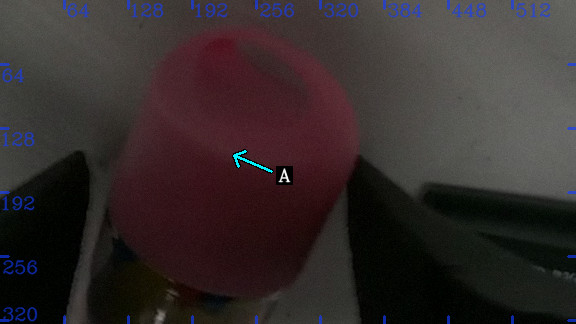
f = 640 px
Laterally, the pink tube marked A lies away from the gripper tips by 0.5 centimeters right.
